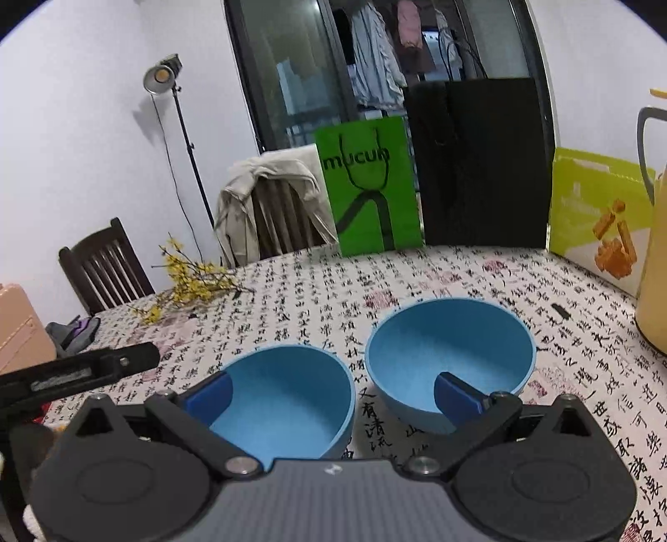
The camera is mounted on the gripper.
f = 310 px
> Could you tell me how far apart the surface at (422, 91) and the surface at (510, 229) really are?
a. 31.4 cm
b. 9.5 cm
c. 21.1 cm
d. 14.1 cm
a
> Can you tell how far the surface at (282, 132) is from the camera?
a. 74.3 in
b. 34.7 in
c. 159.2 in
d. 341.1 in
a
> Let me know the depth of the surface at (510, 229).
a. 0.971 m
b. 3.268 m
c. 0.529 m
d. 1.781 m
c
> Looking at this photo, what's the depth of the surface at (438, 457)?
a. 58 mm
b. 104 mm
a
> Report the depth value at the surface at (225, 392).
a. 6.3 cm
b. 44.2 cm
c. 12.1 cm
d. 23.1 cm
c
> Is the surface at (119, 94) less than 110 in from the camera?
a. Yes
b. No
a
